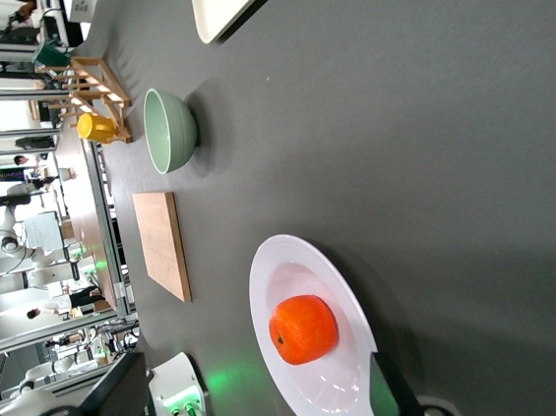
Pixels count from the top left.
To get to the plate at (x=282, y=259), does the orange at (x=304, y=329) need to travel up or down in the frame?
=> up
Is the orange at (x=304, y=329) too wide for a 10 cm grip? (Y/N)
=> N.
